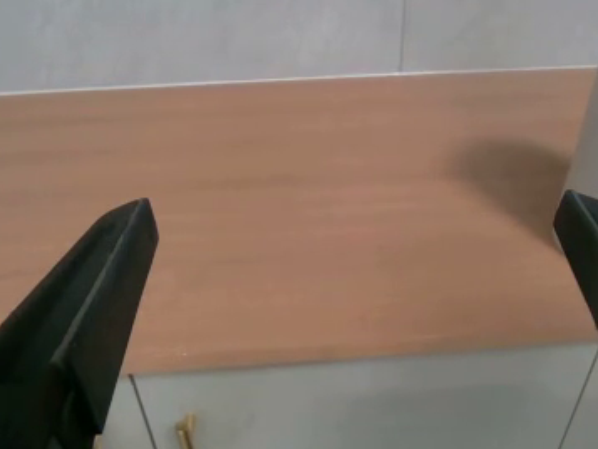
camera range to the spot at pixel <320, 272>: 19.0 inches.
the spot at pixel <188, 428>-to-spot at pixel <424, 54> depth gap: 16.6 inches.
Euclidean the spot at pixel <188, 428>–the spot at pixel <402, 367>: 7.3 inches.
